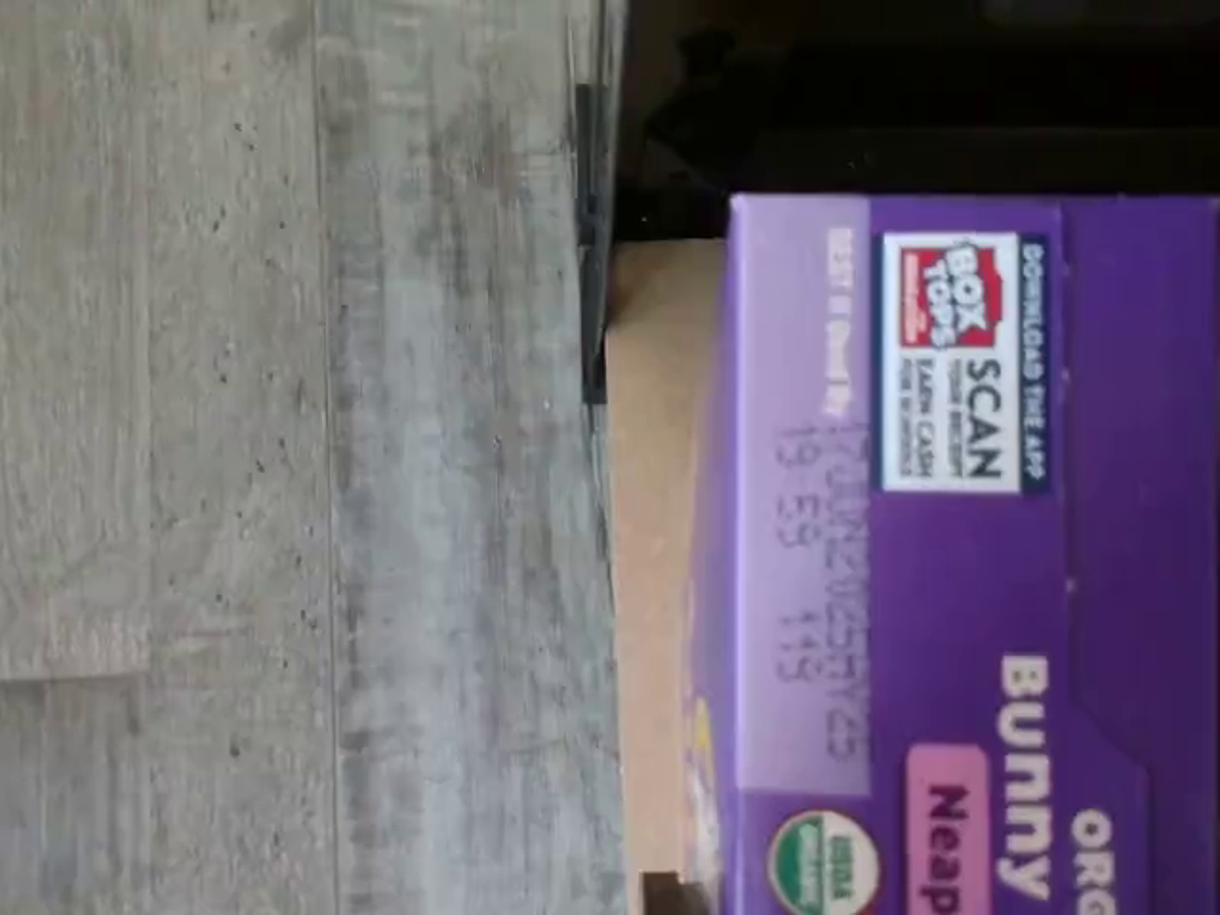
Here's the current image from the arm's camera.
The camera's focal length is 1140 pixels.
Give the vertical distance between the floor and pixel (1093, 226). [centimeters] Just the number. 27.3
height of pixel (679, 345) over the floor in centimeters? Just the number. 7.5
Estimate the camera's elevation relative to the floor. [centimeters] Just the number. 37.9
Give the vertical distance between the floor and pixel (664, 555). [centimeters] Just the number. 7.4
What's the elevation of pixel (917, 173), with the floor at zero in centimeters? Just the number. 12.7
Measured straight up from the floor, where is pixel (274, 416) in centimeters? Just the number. 0.0
